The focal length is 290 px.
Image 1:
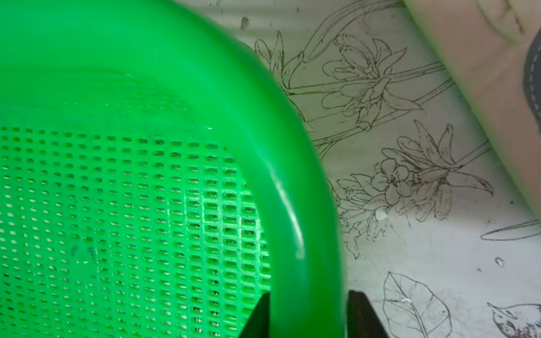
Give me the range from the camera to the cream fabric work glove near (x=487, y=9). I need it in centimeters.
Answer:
9.9 cm
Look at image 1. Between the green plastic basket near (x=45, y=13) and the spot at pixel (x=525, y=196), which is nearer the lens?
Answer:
the green plastic basket near (x=45, y=13)
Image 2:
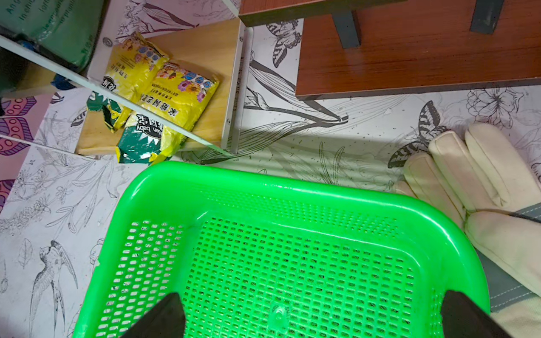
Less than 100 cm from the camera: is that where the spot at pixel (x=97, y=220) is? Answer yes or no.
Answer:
yes
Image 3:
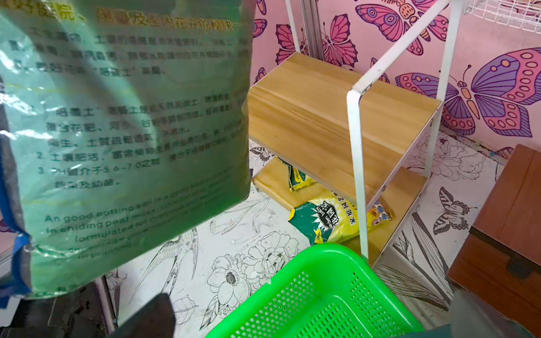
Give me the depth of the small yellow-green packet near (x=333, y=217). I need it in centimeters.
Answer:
47.3 cm
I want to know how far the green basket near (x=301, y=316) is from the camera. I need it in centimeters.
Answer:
46.1 cm
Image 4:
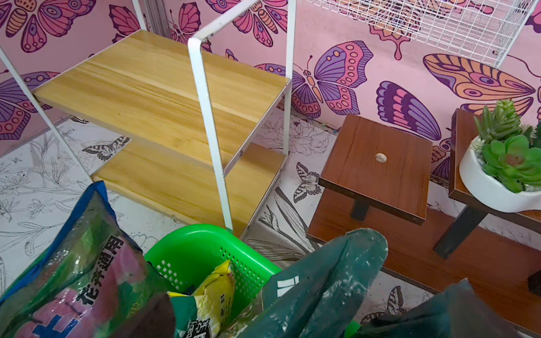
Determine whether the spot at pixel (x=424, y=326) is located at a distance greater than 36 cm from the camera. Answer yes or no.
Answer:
no
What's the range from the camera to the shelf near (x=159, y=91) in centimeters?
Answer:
42.4 cm
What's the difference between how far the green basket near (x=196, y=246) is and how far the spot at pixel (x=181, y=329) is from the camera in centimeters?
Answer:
12.4 cm
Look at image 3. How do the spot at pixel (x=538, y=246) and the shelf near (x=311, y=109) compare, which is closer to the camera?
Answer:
the spot at pixel (x=538, y=246)
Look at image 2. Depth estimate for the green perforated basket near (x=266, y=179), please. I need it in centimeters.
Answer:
27.9 cm
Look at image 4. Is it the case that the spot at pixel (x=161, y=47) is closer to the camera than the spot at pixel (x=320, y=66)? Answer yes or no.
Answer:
yes
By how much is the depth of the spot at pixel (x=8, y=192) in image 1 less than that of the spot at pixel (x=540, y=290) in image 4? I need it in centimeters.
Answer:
22.7 cm
